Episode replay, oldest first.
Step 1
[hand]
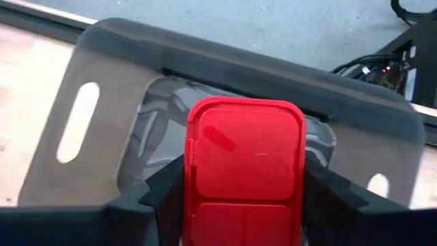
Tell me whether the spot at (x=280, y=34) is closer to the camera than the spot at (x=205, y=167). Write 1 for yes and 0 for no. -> 0
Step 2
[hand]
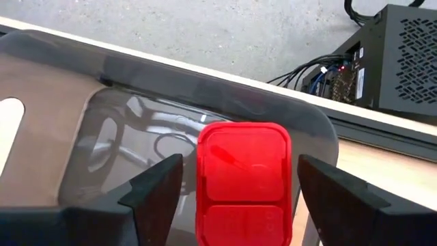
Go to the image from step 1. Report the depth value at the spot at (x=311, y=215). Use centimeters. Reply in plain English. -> Estimated at 8.3 cm.
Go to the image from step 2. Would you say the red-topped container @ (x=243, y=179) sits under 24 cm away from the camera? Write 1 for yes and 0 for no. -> 1
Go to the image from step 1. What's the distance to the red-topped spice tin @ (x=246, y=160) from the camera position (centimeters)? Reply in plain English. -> Roughly 8.3 cm from the viewpoint.
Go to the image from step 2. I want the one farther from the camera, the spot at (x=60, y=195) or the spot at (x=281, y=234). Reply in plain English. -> That would be the spot at (x=60, y=195).
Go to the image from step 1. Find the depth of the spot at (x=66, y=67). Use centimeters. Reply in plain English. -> I'd estimate 22.6 cm.
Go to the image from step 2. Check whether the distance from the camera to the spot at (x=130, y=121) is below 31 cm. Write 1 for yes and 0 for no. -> 1
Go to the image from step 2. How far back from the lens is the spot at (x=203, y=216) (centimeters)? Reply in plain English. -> The spot at (x=203, y=216) sits about 10.1 cm away.
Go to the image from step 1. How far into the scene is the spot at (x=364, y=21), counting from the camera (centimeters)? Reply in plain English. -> 106.0 cm, roughly.
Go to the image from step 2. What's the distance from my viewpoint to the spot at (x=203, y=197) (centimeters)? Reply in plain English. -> Somewhere near 10.3 cm.
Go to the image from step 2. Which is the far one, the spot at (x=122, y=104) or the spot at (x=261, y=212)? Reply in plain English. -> The spot at (x=122, y=104) sits farther back.
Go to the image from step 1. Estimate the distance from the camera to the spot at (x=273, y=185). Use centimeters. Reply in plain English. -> Close to 8.4 cm.
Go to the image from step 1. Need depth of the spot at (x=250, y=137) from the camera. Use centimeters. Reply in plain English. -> Close to 8.4 cm.
